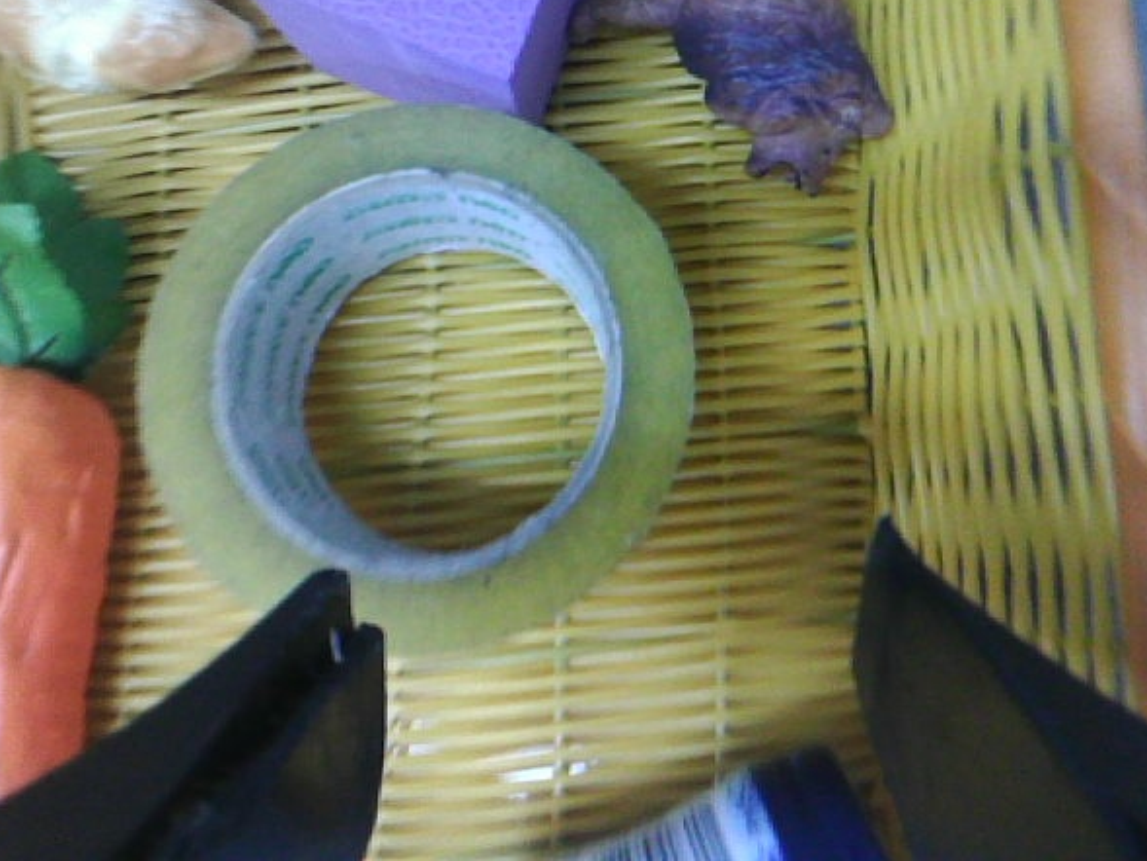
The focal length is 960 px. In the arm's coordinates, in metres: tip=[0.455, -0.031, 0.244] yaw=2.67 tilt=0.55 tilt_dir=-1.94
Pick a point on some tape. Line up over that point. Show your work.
Tape: at (415, 378)
Going straight down, the gripper lands at: (648, 595)
Error right in the picture ≈ -0.058 m
Error up in the picture ≈ 0.055 m
Picture right, in the arm's axes = (cos(yaw), sin(yaw)) = (cos(2.67), sin(2.67)) = (-0.891, 0.454)
Picture up, in the arm's axes = (-sin(yaw), cos(yaw)) = (-0.454, -0.891)
Move = error right * picture right + error up * picture up = -0.058 * (-0.891, 0.454) + 0.055 * (-0.454, -0.891) = (0.027, -0.075) m
New position = tip + move = (0.455, -0.031) + (0.027, -0.075) = (0.482, -0.106) m
Length of the move = sqrt(0.027^2 + (-0.075)^2) = 0.080 m
Lined up already (within 0.02 m)? 0.080 >= 0.02, so no
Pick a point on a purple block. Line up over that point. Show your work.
Purple block: at (415, 4)
Going straight down, the gripper lands at: (648, 595)
Error right in the picture ≈ -0.040 m
Error up in the picture ≈ 0.119 m
Picture right, in the arm's axes = (cos(yaw), sin(yaw)) = (cos(2.67), sin(2.67)) = (-0.891, 0.454)
Picture up, in the arm's axes = (-sin(yaw), cos(yaw)) = (-0.454, -0.891)
Move = error right * picture right + error up * picture up = -0.040 * (-0.891, 0.454) + 0.119 * (-0.454, -0.891) = (-0.018, -0.124) m
New position = tip + move = (0.455, -0.031) + (-0.018, -0.124) = (0.437, -0.155) m
Length of the move = sqrt((-0.018)^2 + (-0.124)^2) = 0.125 m
Lined up already (within 0.02 m)? 0.125 >= 0.02, so no
